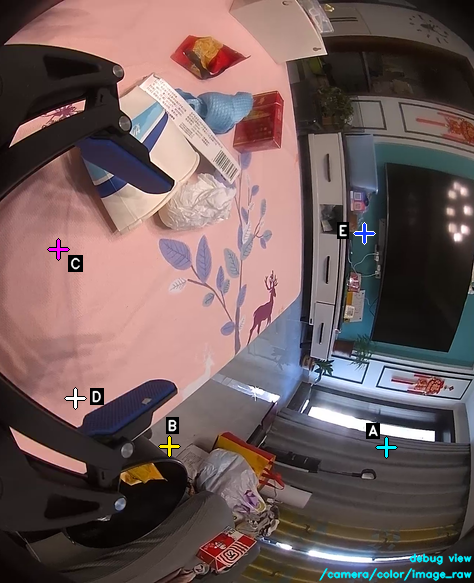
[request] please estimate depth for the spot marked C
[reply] 11.3 cm.
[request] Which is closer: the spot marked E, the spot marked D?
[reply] The spot marked D.
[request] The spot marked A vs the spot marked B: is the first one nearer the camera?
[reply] No.
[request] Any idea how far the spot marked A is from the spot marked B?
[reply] 202.0 cm.
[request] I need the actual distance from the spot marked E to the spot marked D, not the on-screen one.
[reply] 212.9 cm.
